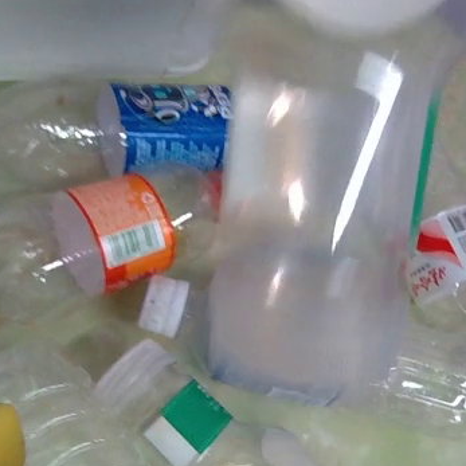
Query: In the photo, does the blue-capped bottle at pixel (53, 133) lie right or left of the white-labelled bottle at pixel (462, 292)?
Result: left
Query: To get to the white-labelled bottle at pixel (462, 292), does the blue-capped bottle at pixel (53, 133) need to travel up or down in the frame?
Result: down
